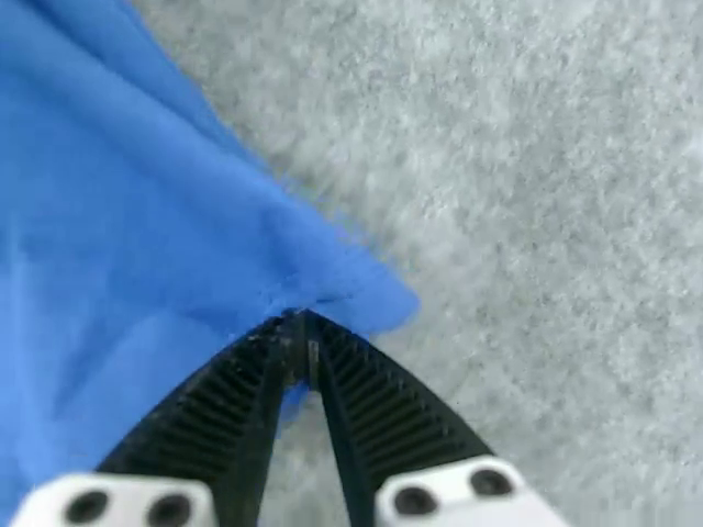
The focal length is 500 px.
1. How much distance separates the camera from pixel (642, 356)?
~16.8 centimetres
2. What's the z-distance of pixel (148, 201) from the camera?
~12.1 centimetres
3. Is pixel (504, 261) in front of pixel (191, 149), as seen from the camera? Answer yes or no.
No
